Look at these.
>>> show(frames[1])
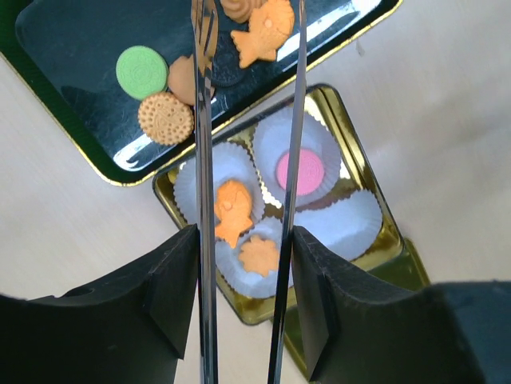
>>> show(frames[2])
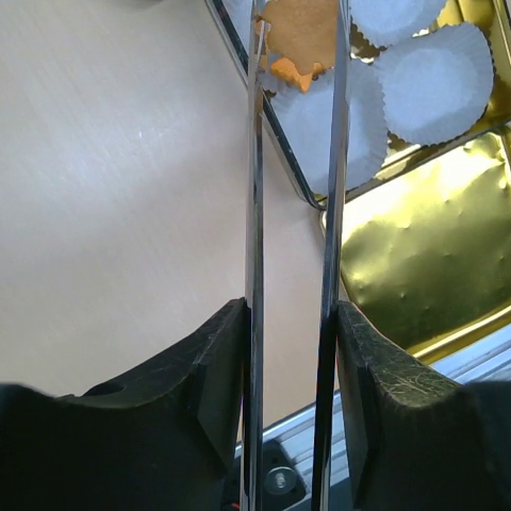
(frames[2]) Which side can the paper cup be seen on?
right
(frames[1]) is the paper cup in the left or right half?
right
